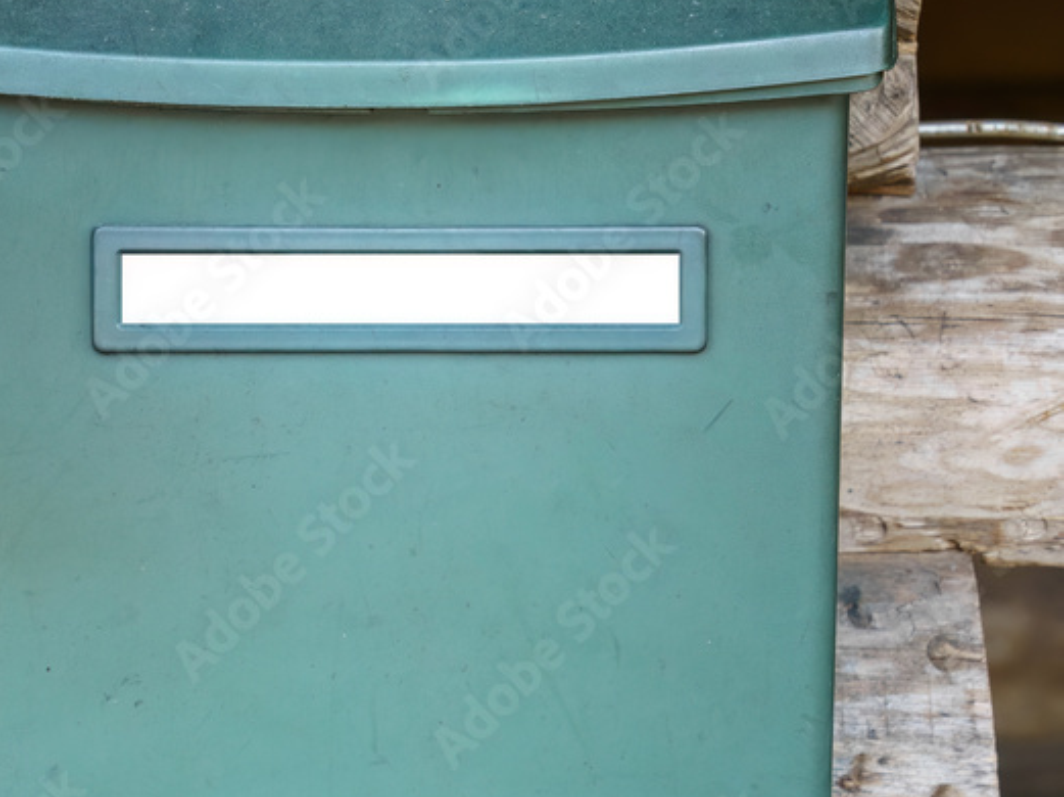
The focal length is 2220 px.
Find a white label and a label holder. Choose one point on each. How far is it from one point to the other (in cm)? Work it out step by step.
White label: pixel (401, 291), depth: about 61.2 cm
Label holder: pixel (399, 332), depth: about 61.1 cm
Difference across the image: about 1.1 cm
Depth difference = 61.2 - 61.1 = 0.1 cm
Straight-line distance = sqrt(difference across the image^2 + depth difference^2) = sqrt(1.1^2 + 0.1^2) = 1.1 cm
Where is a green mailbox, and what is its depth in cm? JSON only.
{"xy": [395, 413], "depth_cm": 61.2}
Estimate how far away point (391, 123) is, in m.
0.610
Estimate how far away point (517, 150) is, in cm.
61.1
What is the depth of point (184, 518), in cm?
61.9
